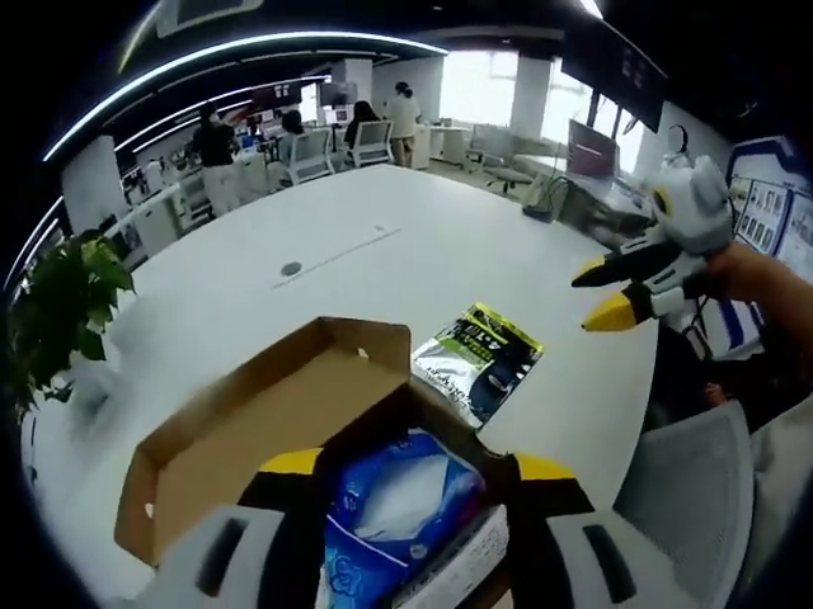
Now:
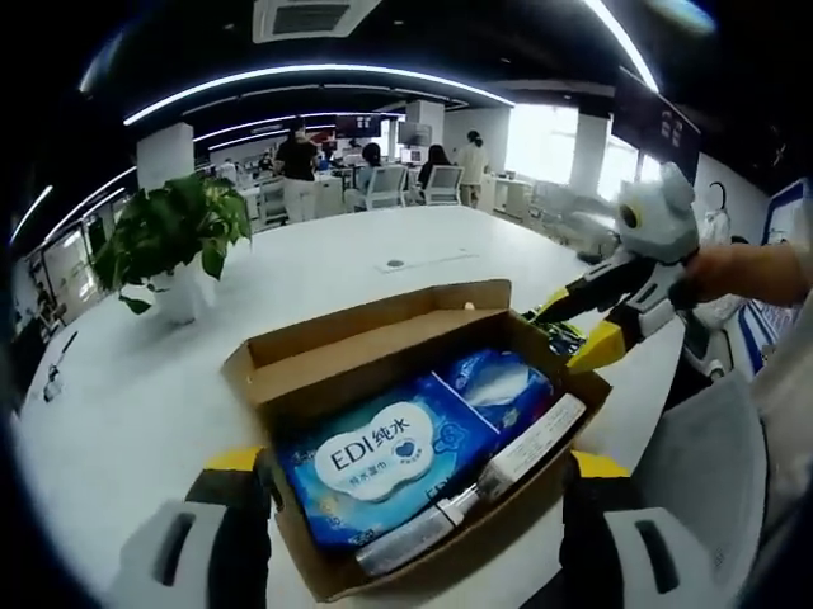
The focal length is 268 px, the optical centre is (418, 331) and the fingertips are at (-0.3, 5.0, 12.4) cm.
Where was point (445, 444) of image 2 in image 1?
[341, 585]
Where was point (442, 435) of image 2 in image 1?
[337, 572]
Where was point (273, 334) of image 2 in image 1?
[158, 431]
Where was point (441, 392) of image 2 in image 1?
[328, 523]
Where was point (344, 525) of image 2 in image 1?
out of view
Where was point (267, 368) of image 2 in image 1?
[165, 473]
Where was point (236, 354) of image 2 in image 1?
[132, 467]
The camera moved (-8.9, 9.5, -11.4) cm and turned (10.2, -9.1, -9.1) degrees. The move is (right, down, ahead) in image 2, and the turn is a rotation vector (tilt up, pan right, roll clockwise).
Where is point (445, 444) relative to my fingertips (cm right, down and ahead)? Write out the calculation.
Match in image 1: (341, 585)
Lens distortion: too large to triangulate
Depth ≈ 21.0 cm
Right of the camera ≈ 2.2 cm
Down from the camera ≈ 9.5 cm
From the fingertips = (right, down, depth) - fingertips = (2.2, 9.5, 21.0) - (-0.3, 5.0, 12.4) = (2.5, 4.5, 8.6) cm
Between the fingers? no
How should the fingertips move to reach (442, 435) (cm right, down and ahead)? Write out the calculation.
Match in image 1: (337, 572)
Lens distortion: too large to triangulate
Depth ≈ 21.7 cm
Right of the camera ≈ 2.0 cm
Down from the camera ≈ 8.9 cm
From the fingertips = (right, down, depth) - fingertips = (2.0, 8.9, 21.7) - (-0.3, 5.0, 12.4) = (2.3, 3.9, 9.3) cm
Between the fingers? no
